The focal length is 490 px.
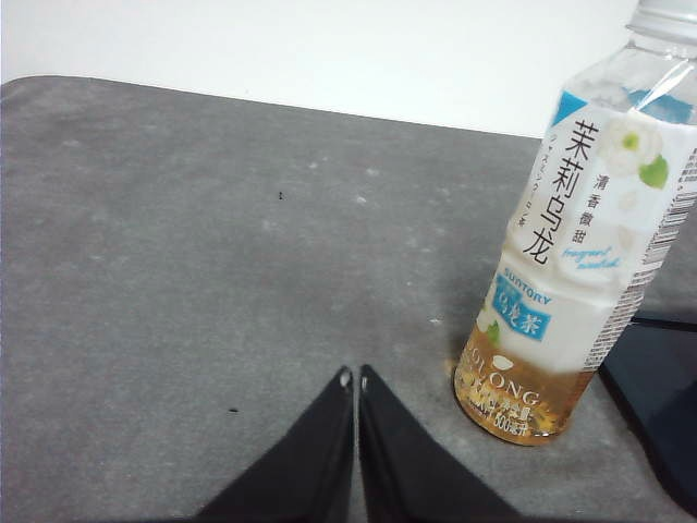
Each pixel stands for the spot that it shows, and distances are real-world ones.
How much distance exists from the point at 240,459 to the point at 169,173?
1.048ft

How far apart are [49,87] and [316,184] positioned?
1.294ft

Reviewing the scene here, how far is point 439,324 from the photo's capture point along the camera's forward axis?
0.33 meters

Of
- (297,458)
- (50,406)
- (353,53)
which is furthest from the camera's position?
(353,53)

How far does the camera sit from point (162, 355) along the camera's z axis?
0.913ft

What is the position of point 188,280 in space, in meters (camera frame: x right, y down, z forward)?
(-0.114, 0.013, 0.338)

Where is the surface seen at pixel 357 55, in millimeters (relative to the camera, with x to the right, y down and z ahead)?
(1, -279, 667)

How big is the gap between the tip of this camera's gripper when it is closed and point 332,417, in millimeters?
30

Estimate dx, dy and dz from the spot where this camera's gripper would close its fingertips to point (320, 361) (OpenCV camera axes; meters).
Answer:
(-0.022, 0.029, 0.168)

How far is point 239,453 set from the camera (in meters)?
0.23

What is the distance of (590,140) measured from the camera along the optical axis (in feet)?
0.59

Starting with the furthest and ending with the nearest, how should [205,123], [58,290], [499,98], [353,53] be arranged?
1. [499,98]
2. [353,53]
3. [205,123]
4. [58,290]

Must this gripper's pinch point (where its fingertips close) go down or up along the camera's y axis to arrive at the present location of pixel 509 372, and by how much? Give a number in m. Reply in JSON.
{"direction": "down", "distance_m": 0.022}

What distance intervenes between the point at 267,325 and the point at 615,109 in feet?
0.73

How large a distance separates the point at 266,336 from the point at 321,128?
402 millimetres

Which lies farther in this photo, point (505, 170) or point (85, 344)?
point (505, 170)

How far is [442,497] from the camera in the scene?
70 millimetres

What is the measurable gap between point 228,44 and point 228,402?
21.54 inches

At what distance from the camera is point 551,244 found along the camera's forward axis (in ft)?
0.66

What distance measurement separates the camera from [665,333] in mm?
351

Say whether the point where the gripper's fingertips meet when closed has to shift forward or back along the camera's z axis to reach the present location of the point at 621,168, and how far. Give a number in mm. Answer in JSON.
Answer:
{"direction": "forward", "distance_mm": 51}

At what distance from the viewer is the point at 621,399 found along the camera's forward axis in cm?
29.2

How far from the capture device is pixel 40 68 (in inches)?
26.41

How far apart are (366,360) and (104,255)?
20.1 centimetres

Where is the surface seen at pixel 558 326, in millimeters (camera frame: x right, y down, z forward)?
(85, 27, 209)

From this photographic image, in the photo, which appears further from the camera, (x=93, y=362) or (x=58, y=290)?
(x=58, y=290)

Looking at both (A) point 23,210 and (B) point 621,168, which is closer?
(B) point 621,168
